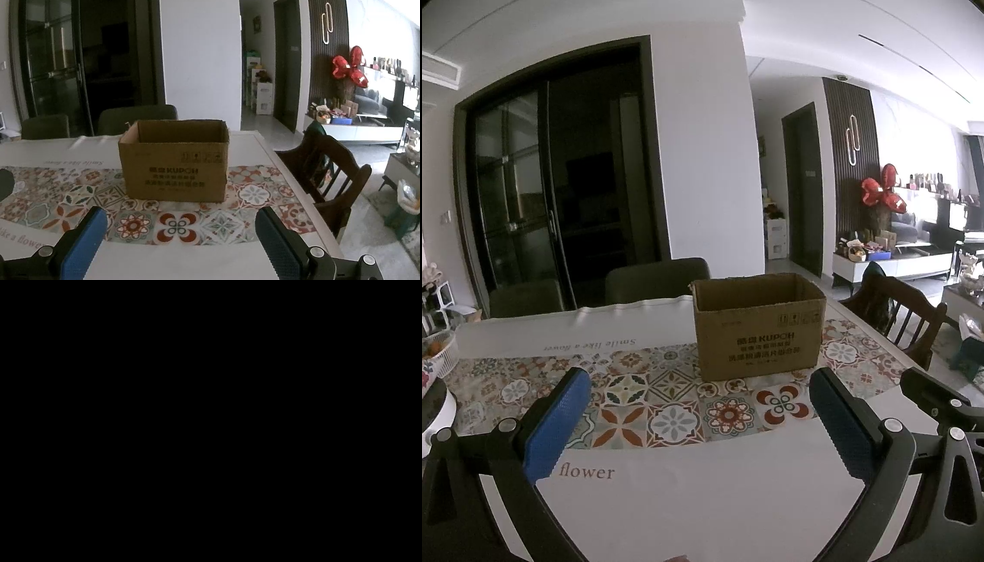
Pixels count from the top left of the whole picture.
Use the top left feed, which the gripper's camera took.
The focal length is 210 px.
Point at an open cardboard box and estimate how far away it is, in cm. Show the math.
Location: (175, 164)
Opposite edges: (120, 161), (227, 161)
Span in pixels = 227 - 120 = 107 px
Physical span ≈ 22.5 cm
Distance = focal length · physical span / span in pixels = 210 · 22.5 / 107 = 44.2 cm
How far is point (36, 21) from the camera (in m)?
1.359
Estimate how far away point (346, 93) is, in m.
1.975
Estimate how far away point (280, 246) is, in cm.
8.1
